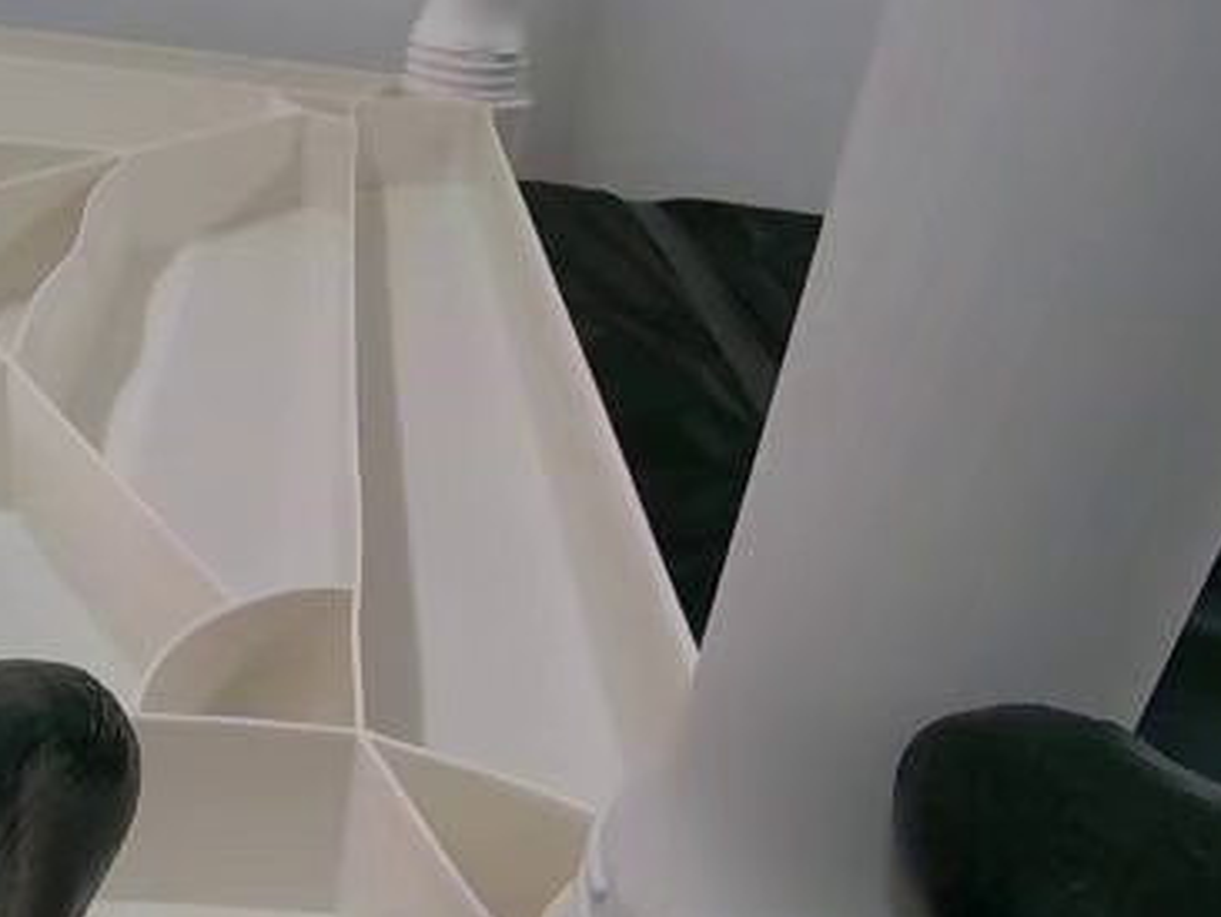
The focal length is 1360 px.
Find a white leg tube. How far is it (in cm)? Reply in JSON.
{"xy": [1162, 51], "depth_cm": 8.0}
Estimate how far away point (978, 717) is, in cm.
9.0
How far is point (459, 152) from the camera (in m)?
0.552
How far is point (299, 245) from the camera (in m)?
0.468
